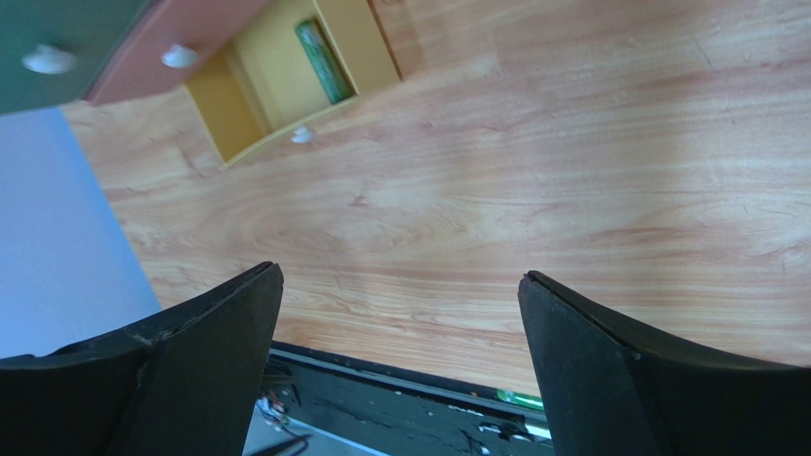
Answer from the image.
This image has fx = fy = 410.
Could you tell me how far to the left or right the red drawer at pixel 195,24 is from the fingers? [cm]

Approximately 12.7 cm left.

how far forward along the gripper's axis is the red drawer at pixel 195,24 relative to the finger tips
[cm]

Close to 17.4 cm.

